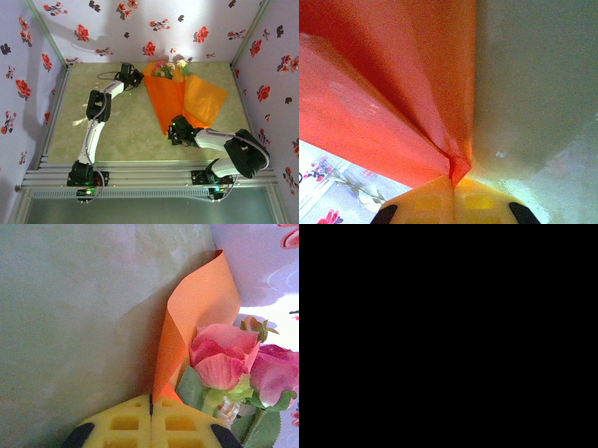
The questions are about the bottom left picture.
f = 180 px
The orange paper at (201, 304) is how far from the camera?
0.14 m

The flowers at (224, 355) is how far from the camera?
0.13 m

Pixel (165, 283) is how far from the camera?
0.10 m

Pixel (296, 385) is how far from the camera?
0.14 m

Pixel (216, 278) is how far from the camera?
0.16 m

